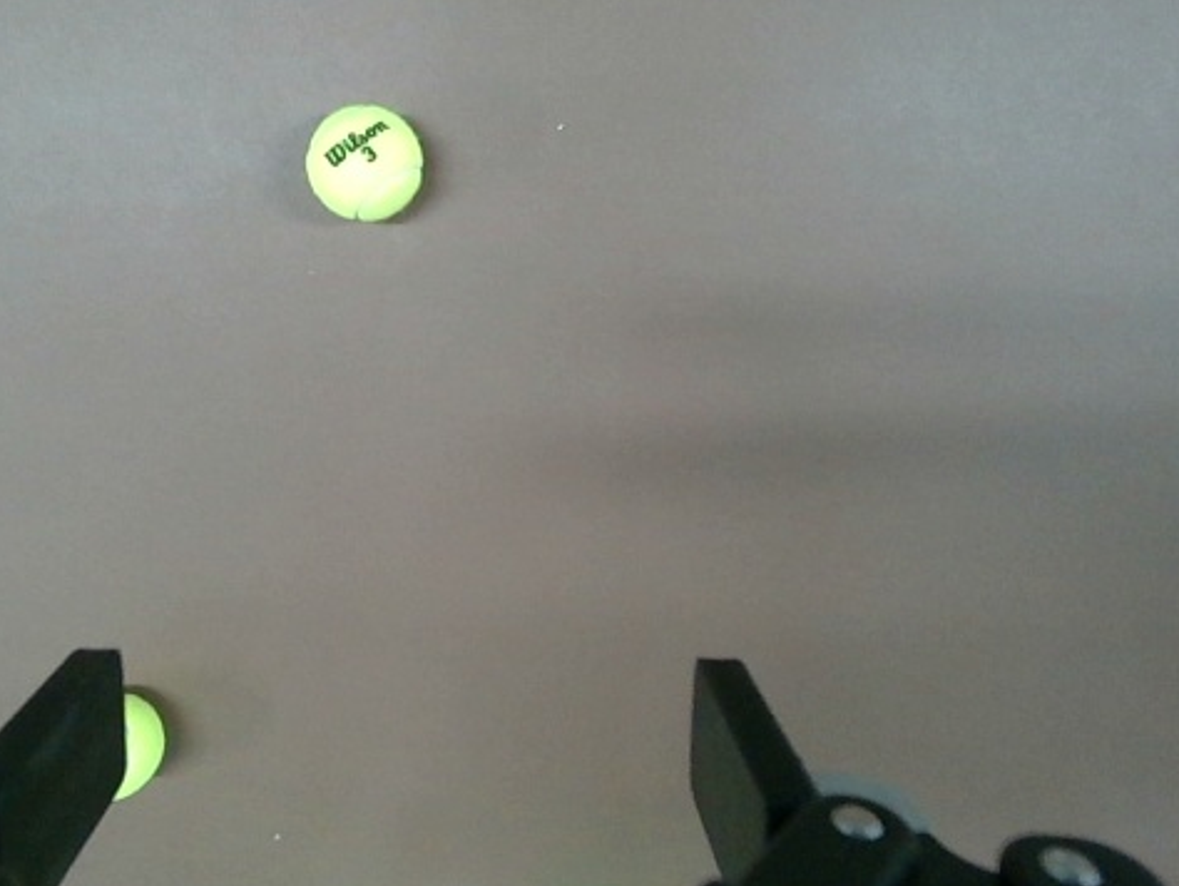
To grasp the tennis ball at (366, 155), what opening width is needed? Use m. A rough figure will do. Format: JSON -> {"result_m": 0.07}
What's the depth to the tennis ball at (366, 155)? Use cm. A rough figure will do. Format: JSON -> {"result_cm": 55}
